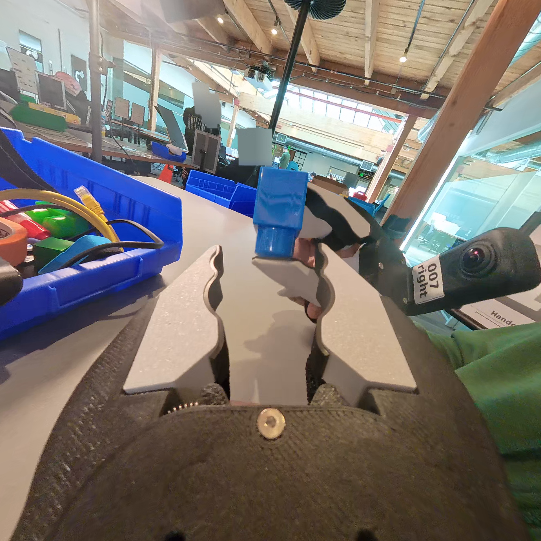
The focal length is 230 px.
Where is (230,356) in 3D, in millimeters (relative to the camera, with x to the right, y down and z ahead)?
(-38, 82, 217)

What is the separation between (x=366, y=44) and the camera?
3.654 meters

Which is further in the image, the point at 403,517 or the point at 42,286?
the point at 42,286

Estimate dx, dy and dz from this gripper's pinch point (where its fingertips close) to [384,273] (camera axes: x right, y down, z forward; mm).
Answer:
(100, 19, 46)

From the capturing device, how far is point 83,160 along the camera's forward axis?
293 millimetres

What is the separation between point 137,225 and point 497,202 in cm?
434.8

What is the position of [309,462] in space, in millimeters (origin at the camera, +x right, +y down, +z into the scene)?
(8, 38, 45)

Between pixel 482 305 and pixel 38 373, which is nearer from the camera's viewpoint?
pixel 38 373

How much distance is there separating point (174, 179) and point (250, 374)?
5.396m

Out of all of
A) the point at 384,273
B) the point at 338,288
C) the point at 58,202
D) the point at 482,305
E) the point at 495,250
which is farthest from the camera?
the point at 482,305

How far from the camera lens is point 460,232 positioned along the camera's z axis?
11.833 ft

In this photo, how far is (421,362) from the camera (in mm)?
67

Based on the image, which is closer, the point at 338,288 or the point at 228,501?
the point at 228,501

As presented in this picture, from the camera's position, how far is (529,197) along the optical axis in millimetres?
2585

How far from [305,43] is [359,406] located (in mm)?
5982

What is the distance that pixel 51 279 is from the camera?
0.531ft

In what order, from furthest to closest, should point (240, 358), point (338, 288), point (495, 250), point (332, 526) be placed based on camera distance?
point (240, 358) → point (495, 250) → point (338, 288) → point (332, 526)

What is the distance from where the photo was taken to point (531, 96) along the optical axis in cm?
317.7

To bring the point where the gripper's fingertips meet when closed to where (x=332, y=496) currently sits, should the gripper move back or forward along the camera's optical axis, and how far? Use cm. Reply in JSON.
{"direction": "back", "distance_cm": 11.2}

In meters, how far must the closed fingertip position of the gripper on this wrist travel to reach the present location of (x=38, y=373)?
0.180

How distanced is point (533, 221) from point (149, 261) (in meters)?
0.823

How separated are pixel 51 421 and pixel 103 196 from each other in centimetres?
26.5

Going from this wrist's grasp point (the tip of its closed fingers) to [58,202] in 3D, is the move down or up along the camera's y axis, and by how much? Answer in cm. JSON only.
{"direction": "up", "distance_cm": 5.6}

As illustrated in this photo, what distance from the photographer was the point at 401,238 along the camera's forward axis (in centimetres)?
147.1

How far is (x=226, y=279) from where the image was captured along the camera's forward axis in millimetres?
340

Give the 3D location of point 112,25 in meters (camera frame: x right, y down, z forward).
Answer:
(-3.402, -5.265, 4.872)

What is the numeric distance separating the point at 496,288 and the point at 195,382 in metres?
0.193
